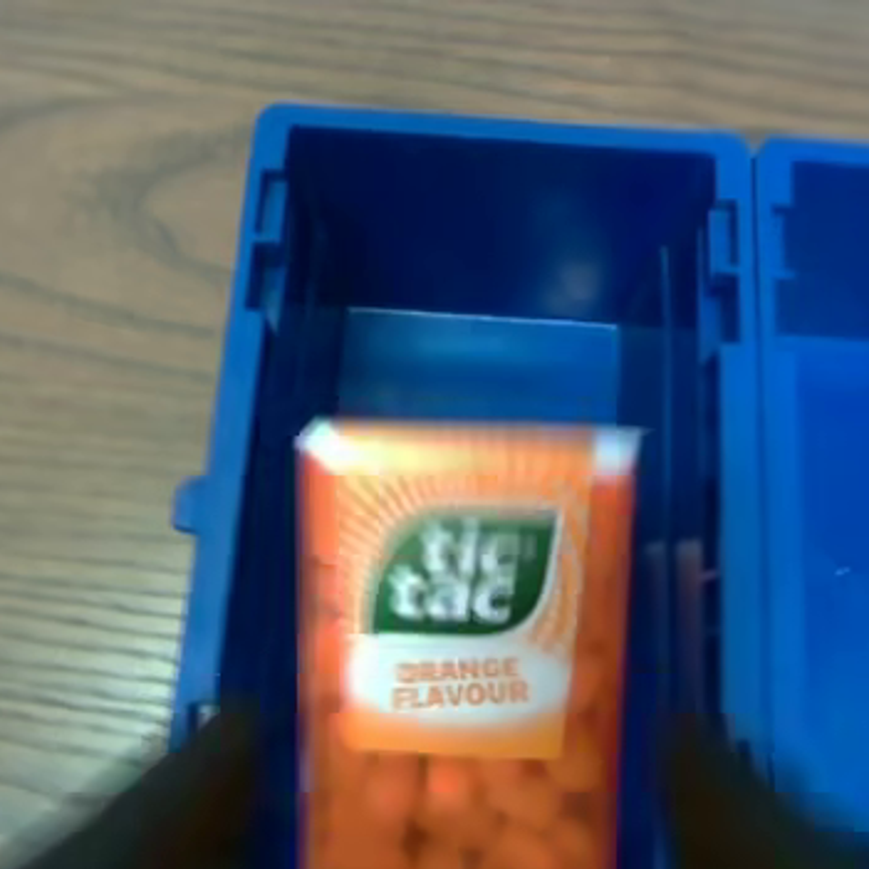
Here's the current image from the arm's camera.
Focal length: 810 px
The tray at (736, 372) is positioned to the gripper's right.
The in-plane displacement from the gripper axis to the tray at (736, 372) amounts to 5cm to the right and 2cm up.
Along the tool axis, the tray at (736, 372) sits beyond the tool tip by 7cm.
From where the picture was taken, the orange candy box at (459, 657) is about 8cm away.
